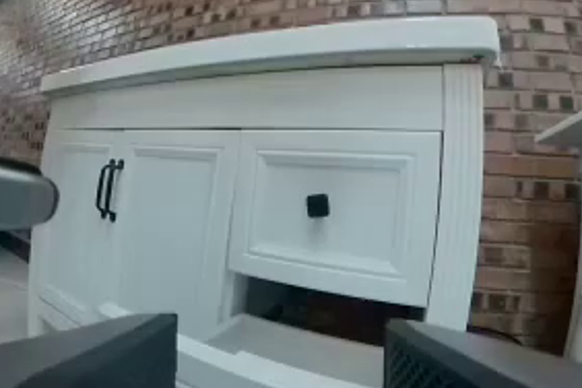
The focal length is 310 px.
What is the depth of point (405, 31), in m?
0.362
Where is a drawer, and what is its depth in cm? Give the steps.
Location: (331, 211)
Edge pixels: (235, 203), (437, 220)
Size in the image = sqrt((437 - 235)^2 + (220 - 203)^2) = 203 px
Real size ≈ 28.1 cm
Distance from the camera = focal length * real size / size in the image = 310 * 28.1 / 203 = 42.9 cm
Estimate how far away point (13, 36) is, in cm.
237.5
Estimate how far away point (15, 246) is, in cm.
157.6
